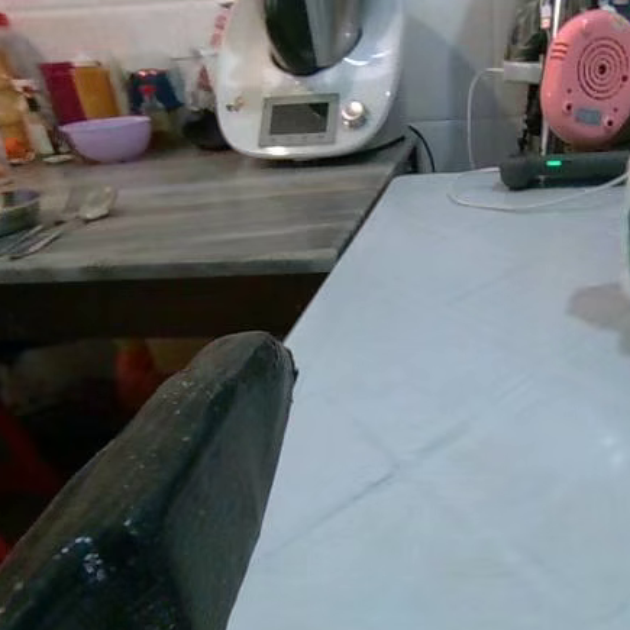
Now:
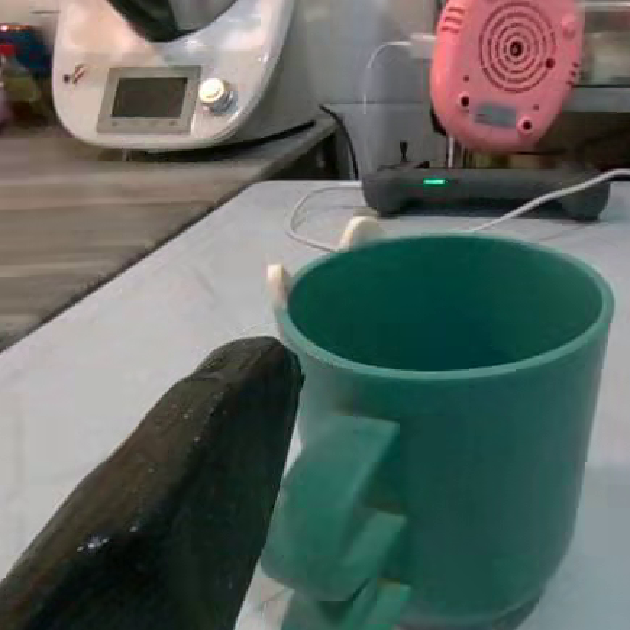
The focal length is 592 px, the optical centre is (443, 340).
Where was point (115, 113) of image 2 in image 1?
[272, 132]
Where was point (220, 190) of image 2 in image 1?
[372, 182]
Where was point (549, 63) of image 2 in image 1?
[624, 78]
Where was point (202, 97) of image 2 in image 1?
[344, 116]
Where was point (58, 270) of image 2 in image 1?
[320, 228]
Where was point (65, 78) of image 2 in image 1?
[228, 107]
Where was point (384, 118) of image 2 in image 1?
[453, 131]
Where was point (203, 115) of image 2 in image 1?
[345, 129]
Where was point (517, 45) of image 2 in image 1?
[602, 67]
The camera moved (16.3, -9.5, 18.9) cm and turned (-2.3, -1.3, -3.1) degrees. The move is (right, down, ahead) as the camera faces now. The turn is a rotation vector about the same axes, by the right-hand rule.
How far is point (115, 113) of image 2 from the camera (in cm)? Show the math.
Match in image 1: (272, 132)
Lens distortion: small
Corrected for the turn = (272, 132) rotated by (2.3, 1.3, 3.1) degrees = (296, 98)
Disparity in x = 296 - 115 = 181 px
Pixels from centre = 296 - 443 = -147 px
Depth = (focal length · move right - pixels from centre · move ahead) / disparity = (592 · 16.3 - (-147) · 18.9) / 181 = (9649.6 - (-2778.3)) / 181 = 12427.9 / 181 = 68.7 cm
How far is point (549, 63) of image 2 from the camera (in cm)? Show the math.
Match in image 1: (624, 78)
Lens distortion: small
Corrected for the turn = (624, 78) rotated by (2.3, 1.3, 3.1) degrees = (657, 58)
Disparity in x = 657 - 549 = 108 px
Pixels from centre = 657 - 443 = 214 px
Depth = (focal length · move right - pixels from centre · move ahead) / disparity = (592 · 16.3 - 214 · 18.9) / 108 = (9649.6 - 4044.6) / 108 = 5605 / 108 = 51.9 cm
